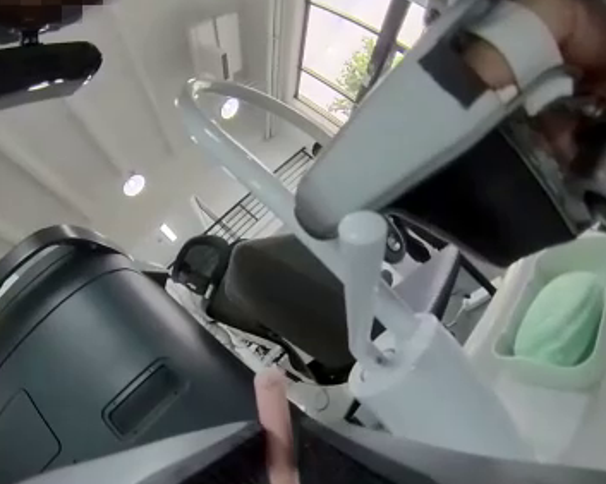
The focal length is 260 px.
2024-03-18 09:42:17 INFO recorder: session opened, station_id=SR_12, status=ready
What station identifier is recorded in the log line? SR_12
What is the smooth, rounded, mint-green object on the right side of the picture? It appears to be a bar of soap resting in a pale green dish.
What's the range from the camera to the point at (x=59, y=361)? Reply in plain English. 10.1 inches.
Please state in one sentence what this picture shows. The picture shows a tilted, close-up view of white and dark equipment inside a bright room with a high white ceiling and a large window.
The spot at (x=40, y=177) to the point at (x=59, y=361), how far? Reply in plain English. I'd say 245.1 inches.
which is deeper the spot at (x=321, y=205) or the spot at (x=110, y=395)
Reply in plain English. The spot at (x=110, y=395) lies farther out.
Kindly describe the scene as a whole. The camera looks up at an angle into a bright interior with a white ceiling, several lights, and a window through which green foliage is visible. White and dark pieces of equipment fill much of the view, including a large dark, glossy casing on the left and a curved white tube near the centre. A pale green dish holding a rounded green object is at the right, and a pinkish, finger-like tip is at the bottom.
